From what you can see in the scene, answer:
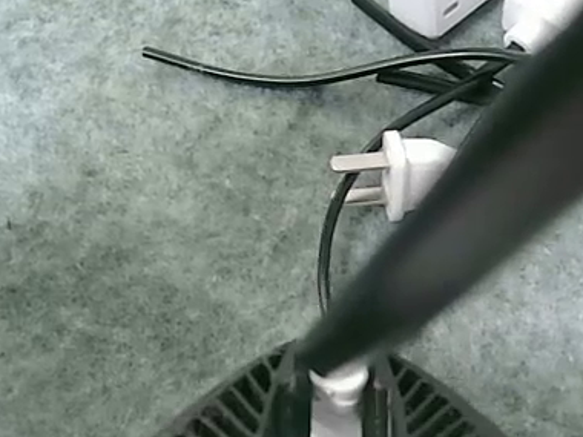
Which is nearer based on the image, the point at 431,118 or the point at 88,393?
the point at 88,393

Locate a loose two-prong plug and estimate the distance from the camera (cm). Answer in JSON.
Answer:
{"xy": [391, 175], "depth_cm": 19.2}

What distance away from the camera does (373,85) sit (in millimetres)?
221

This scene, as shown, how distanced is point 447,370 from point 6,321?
12.2 cm

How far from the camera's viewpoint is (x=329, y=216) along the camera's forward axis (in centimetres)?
19.5

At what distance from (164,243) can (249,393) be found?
10.0 centimetres

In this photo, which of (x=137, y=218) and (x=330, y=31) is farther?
(x=330, y=31)

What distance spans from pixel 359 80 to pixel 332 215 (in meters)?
0.053

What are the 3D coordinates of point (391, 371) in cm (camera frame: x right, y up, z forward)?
(1.7, -2.7, 11.9)

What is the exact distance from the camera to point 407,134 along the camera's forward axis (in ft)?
0.697

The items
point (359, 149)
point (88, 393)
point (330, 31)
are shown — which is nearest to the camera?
point (88, 393)

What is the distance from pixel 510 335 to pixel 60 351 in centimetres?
12.2

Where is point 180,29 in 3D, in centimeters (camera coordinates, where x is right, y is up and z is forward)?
(-3.6, 6.2, 24.2)

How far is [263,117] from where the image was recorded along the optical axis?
8.73 inches

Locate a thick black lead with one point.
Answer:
[568, 59]

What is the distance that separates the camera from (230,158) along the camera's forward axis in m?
0.217

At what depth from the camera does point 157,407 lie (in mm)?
186

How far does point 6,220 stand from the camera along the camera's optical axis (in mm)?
218

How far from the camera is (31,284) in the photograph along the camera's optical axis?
207mm
